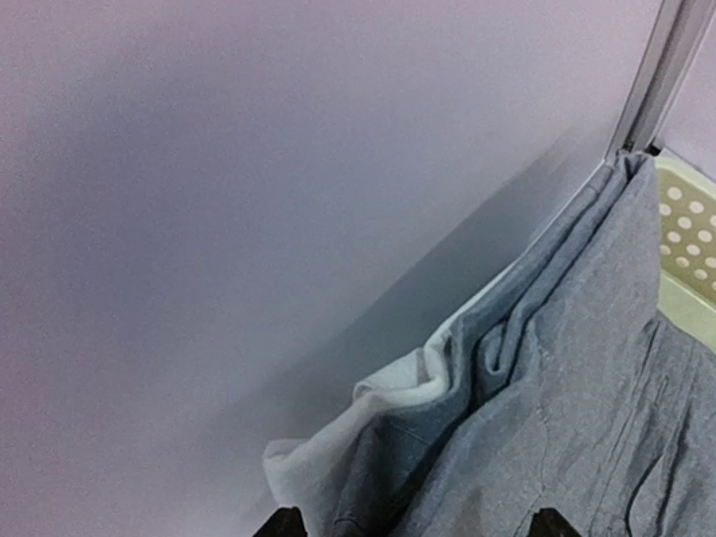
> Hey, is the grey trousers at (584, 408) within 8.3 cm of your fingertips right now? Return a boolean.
False
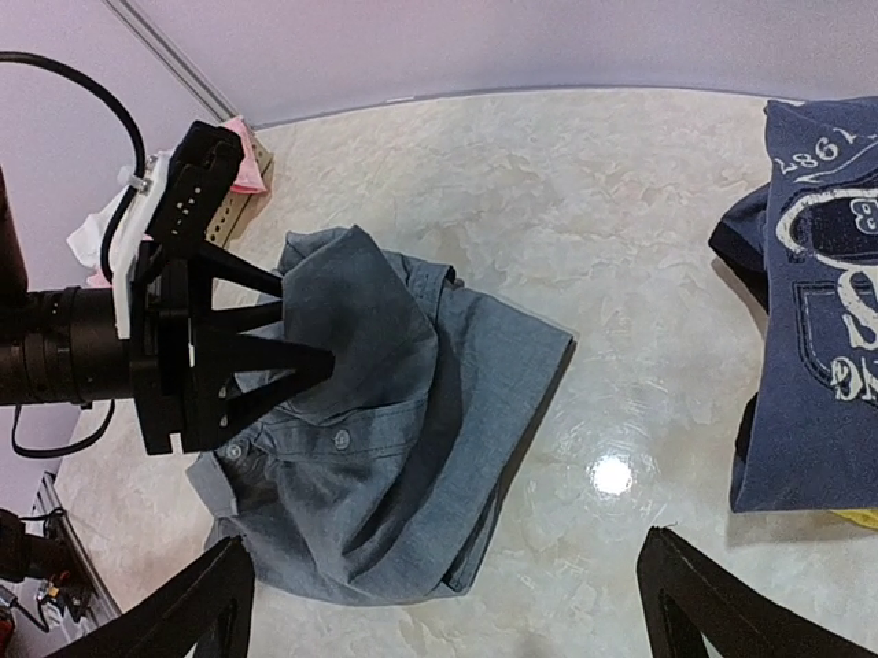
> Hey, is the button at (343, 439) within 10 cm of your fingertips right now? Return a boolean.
False
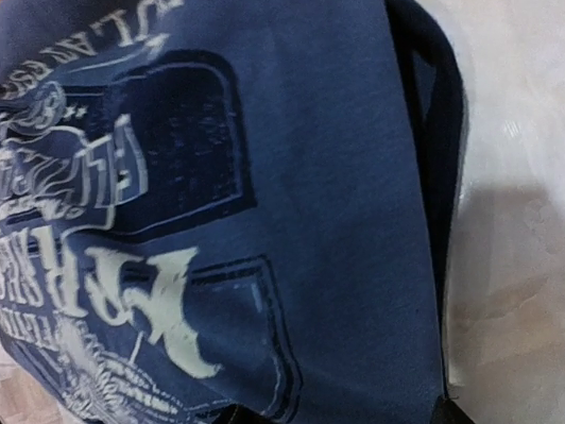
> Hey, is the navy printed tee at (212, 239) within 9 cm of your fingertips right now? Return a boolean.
True
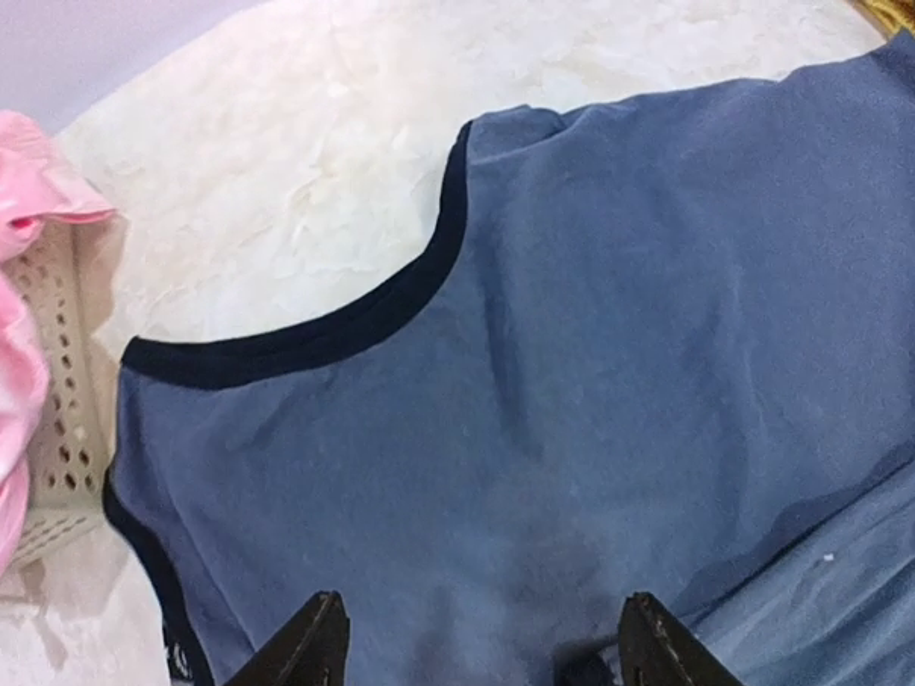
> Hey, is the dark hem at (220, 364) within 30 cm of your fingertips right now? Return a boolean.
True
